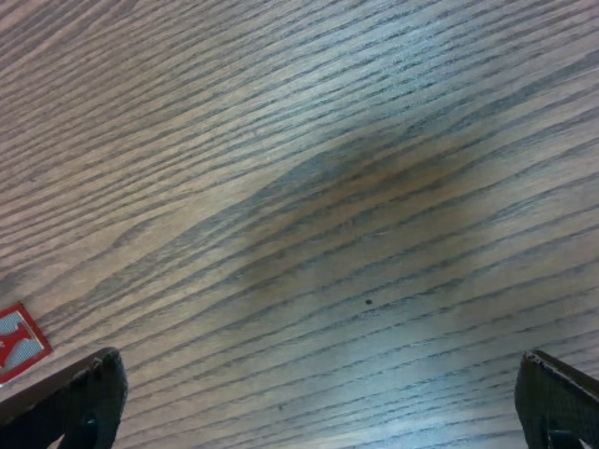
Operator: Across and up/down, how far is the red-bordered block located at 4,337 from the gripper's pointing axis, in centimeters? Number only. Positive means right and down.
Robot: [-14.2, 5.1]
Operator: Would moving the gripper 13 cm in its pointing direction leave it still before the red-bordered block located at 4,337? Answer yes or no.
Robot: no
